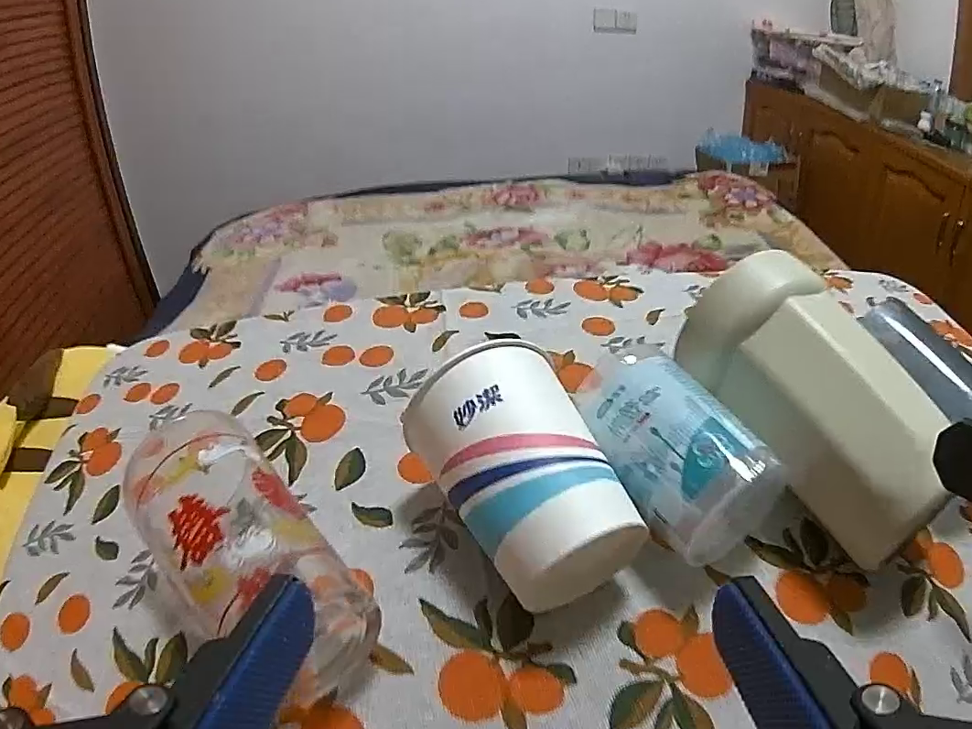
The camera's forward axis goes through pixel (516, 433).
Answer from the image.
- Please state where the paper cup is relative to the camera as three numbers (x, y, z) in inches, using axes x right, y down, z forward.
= [0.1, 0.6, 7.2]
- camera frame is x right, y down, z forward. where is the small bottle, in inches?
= [2.3, 0.4, 7.7]
